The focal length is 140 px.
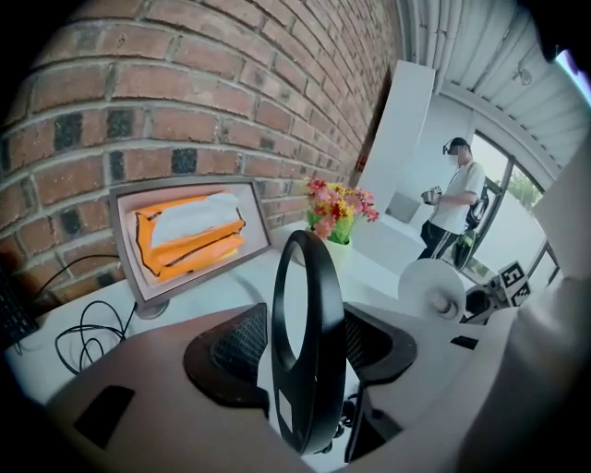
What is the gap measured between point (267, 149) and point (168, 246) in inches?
11.04

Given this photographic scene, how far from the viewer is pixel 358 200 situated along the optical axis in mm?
206

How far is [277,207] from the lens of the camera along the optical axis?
16.93 inches

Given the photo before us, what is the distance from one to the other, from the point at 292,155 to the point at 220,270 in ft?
1.142

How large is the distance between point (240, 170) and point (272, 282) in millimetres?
235

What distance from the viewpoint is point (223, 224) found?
0.177 meters

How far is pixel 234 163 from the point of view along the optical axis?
245 mm

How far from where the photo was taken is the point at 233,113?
0.602 feet

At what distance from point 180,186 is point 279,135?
25.8cm

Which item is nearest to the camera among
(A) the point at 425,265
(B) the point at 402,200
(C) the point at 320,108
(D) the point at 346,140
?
(A) the point at 425,265

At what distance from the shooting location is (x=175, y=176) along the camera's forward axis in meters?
0.170

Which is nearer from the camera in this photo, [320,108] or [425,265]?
[425,265]

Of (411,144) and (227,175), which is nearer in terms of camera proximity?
(227,175)

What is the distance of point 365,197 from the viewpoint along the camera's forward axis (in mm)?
205

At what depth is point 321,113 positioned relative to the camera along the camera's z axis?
0.349m

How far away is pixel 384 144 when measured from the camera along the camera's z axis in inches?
26.91

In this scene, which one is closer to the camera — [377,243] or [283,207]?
[283,207]

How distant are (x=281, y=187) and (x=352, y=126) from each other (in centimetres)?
51.2

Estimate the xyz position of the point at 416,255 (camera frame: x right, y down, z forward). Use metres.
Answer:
(0.794, 0.127, 0.764)

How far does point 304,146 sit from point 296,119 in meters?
0.088

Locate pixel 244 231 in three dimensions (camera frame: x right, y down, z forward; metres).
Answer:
(-0.088, -0.008, 0.219)

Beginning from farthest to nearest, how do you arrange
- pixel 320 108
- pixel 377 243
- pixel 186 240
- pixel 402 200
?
pixel 402 200 → pixel 377 243 → pixel 320 108 → pixel 186 240

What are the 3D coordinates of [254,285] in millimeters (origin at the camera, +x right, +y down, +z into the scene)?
(-75, 83, 226)
